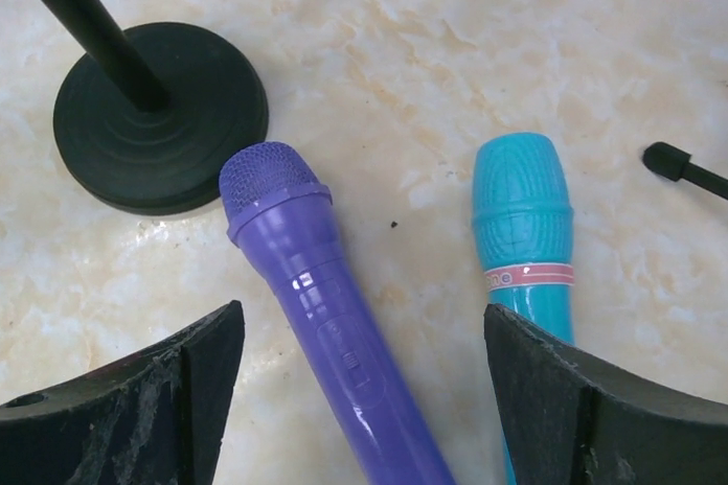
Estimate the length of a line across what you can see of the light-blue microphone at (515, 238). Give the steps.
True span ≈ 4.1 cm
Opposite edges: (476, 238), (572, 238)
Apparent span = 572 − 476 = 96 px
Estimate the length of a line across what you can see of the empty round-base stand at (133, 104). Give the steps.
True span ≈ 10.8 cm
Opposite edges: (53, 111), (265, 95)
Apparent span = √((265 − 53)² + (111 − 95)²) = 213 px
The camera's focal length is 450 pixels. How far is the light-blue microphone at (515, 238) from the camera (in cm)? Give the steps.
Distance = focal length × true span ÷ apparent span = 450 × 4.1 ÷ 96 = 19.2 cm
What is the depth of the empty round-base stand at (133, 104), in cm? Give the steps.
Distance = focal length × true span ÷ apparent span = 450 × 10.8 ÷ 213 = 22.8 cm
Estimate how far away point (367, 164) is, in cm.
24.3
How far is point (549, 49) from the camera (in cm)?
26.3
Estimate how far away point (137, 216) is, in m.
0.233
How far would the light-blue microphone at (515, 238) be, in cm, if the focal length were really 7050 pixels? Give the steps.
Distance = focal length × true span ÷ apparent span = 7050 × 4.1 ÷ 96 = 301.1 cm
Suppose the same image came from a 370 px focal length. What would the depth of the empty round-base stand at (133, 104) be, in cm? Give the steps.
Distance = focal length × true span ÷ apparent span = 370 × 10.8 ÷ 213 = 18.8 cm
